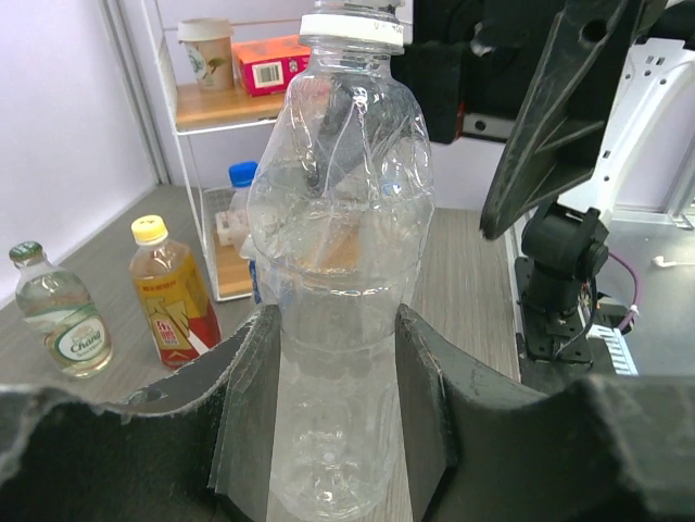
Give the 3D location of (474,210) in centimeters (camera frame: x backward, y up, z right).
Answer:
(-85.1, 10.6, 25.1)

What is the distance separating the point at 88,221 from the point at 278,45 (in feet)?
1.621

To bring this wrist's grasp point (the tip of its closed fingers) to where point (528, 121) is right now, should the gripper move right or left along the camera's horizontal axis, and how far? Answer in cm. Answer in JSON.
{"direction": "right", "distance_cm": 6.9}

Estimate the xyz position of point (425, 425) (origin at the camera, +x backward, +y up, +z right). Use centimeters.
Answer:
(-9.3, -3.6, 1.7)

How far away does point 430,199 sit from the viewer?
5.45 inches

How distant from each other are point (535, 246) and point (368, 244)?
0.419 metres

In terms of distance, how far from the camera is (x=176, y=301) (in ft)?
1.442

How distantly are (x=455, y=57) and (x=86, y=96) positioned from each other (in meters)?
0.776

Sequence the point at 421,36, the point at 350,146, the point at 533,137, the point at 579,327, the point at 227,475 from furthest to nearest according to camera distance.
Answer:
the point at 579,327
the point at 421,36
the point at 533,137
the point at 350,146
the point at 227,475

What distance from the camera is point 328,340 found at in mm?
143

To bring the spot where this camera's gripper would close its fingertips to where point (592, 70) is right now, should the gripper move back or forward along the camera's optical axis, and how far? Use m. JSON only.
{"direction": "forward", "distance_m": 0.021}

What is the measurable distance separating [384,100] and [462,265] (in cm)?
55.9

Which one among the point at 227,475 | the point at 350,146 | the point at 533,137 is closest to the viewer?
the point at 227,475

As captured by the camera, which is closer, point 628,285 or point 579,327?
point 579,327

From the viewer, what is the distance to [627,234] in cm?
70.3

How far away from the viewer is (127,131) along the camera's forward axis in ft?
2.780

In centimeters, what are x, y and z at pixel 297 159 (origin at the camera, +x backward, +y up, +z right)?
(-12.5, 3.0, -1.5)

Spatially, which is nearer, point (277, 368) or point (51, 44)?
point (277, 368)

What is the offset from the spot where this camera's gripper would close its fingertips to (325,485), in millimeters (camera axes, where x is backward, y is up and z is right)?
(-36, -79, -7)

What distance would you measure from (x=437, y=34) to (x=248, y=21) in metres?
0.648

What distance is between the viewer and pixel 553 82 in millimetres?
153

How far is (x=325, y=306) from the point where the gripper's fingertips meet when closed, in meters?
0.017

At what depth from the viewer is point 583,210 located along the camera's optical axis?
462mm

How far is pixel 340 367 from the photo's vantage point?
0.150m

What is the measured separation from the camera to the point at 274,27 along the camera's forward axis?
738mm

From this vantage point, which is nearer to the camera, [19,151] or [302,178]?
[302,178]

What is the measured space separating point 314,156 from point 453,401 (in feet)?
0.260
